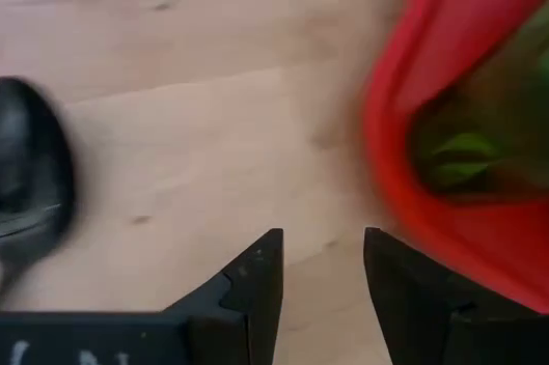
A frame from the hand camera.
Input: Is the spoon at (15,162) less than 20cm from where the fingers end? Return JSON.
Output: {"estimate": true}
